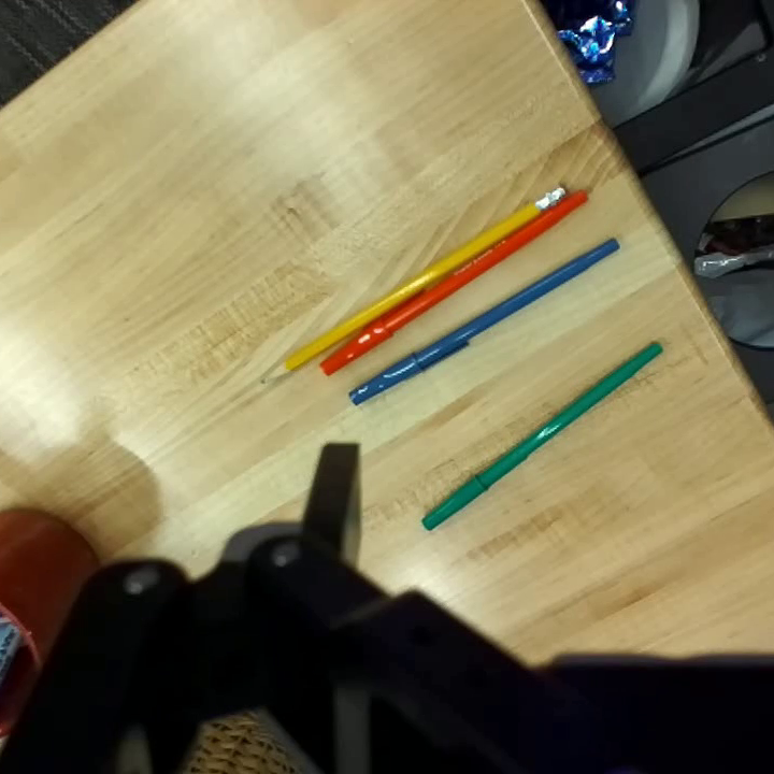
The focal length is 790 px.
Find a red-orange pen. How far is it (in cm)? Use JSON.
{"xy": [396, 318], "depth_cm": 38.8}
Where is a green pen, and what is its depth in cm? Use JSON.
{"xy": [597, 393], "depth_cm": 39.7}
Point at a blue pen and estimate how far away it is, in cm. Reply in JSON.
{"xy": [448, 345], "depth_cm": 39.2}
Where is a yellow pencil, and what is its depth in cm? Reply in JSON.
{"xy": [520, 218], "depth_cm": 37.2}
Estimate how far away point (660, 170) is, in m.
0.84
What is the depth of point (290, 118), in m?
0.36
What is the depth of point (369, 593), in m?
0.10
